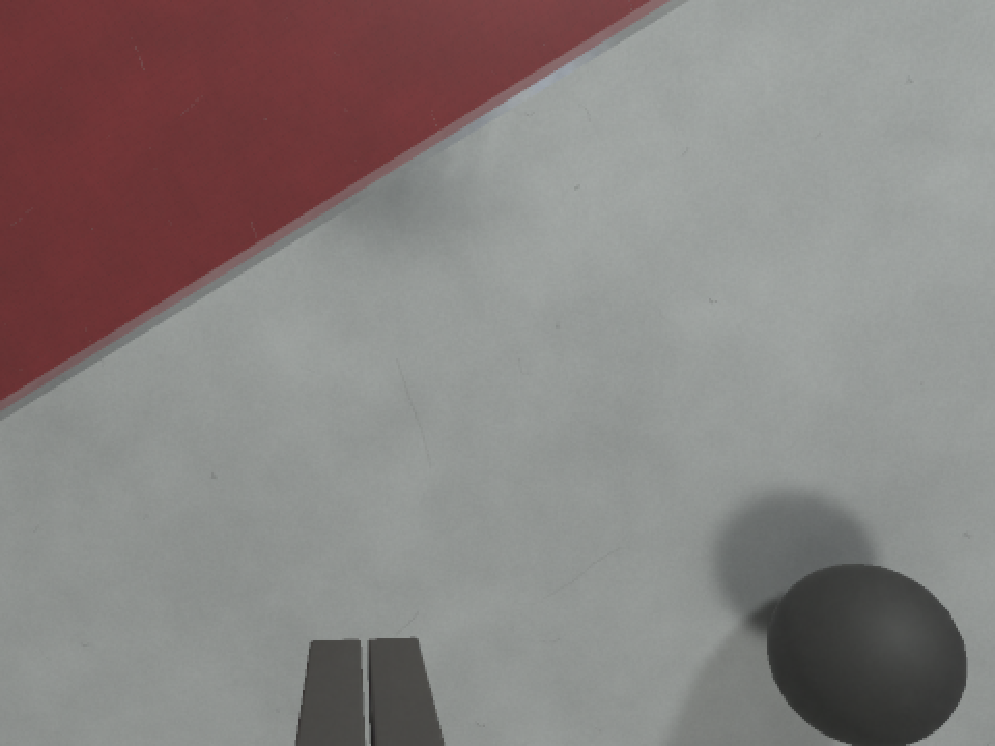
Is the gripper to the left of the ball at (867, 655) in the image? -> Yes
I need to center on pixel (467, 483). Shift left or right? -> Right for pixel (467, 483).
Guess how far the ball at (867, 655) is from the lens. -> The camera is 23.0 cm from the ball at (867, 655).
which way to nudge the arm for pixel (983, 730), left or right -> Should be right.
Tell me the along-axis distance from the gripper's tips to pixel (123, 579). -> 15.7 cm.
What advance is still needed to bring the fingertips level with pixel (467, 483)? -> Pixel (467, 483): 15.2 cm.
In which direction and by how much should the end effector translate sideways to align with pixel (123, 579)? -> Best guess: 6.2 cm left.
